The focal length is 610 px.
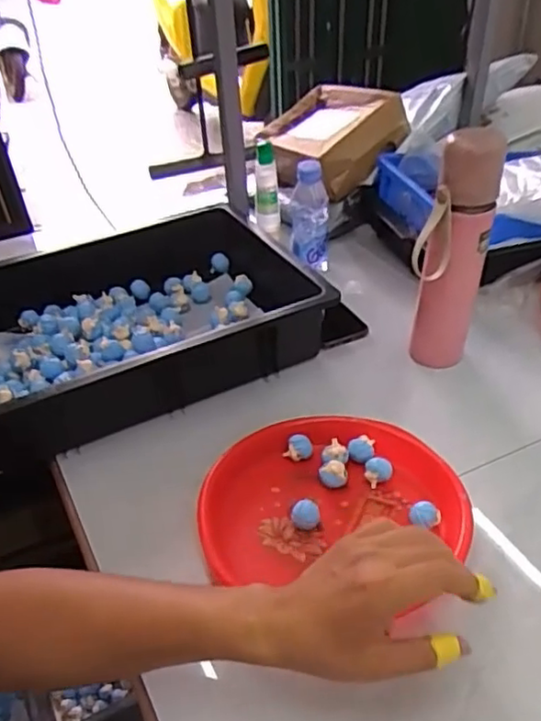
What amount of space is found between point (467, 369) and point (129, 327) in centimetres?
42.9

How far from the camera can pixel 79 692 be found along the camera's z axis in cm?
98.6

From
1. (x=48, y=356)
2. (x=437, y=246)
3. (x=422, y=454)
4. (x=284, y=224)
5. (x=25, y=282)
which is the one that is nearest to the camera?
(x=422, y=454)

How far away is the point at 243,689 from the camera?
43.0cm

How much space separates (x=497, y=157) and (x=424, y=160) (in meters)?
0.41

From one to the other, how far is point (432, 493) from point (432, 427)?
127mm

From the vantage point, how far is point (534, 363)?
783mm

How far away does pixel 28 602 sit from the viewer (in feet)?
1.35

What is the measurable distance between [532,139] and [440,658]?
104.6cm

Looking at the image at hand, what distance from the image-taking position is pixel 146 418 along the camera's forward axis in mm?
705

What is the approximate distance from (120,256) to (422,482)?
54.5cm

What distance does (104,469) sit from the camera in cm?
65.7

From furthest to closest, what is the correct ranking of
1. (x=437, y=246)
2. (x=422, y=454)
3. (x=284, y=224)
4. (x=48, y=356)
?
(x=284, y=224)
(x=48, y=356)
(x=437, y=246)
(x=422, y=454)

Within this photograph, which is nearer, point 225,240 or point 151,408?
point 151,408

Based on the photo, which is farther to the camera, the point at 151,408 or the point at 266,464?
the point at 151,408

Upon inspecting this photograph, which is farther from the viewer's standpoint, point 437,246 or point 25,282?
point 25,282

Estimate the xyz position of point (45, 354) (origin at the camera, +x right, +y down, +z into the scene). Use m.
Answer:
(-0.274, -0.001, 0.763)

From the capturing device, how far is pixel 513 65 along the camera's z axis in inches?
42.82

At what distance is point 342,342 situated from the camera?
81.4 cm

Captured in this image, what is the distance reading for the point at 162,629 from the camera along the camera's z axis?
397 millimetres

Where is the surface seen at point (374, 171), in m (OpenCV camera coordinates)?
(0.161, -0.279, 1.024)

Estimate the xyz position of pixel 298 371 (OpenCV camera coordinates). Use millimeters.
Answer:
(35, 19, 782)

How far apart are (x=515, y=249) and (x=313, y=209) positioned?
0.920ft
